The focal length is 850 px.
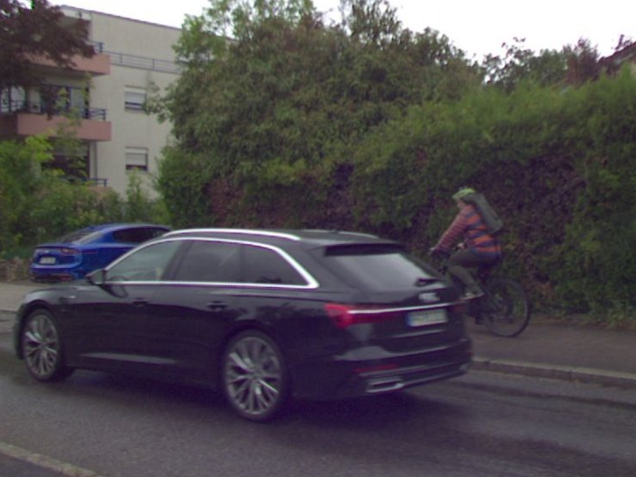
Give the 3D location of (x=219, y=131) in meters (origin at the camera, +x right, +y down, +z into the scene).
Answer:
(-1.83, -1.96, 16.20)

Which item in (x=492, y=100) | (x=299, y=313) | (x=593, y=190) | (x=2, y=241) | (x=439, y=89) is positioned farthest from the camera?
(x=2, y=241)

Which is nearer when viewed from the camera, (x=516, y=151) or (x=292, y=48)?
(x=516, y=151)

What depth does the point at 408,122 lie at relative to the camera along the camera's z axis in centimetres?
1304

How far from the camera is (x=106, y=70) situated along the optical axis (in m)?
37.2

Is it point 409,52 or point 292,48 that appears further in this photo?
point 292,48

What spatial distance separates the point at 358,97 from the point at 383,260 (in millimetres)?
9016

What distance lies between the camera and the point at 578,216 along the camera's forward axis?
11319 millimetres

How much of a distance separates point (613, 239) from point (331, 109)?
551cm

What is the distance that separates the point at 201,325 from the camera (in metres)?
6.89

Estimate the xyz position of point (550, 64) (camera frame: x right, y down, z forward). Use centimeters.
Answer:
(1837, -1327, 6617)

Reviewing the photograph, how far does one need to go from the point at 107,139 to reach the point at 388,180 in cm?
2675

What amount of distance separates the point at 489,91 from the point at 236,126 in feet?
15.1

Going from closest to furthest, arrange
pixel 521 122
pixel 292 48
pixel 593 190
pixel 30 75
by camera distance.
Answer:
pixel 593 190 < pixel 521 122 < pixel 292 48 < pixel 30 75

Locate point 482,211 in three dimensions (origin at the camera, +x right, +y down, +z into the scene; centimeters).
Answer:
(197, -32, 1009)

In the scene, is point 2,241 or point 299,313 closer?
point 299,313

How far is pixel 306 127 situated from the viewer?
1426 cm

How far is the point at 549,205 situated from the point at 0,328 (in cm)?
852

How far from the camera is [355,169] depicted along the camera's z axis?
521 inches

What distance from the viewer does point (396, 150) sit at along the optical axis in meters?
12.6

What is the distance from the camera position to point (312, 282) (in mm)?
6217

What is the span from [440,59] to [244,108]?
149 inches

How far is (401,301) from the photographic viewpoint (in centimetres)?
565
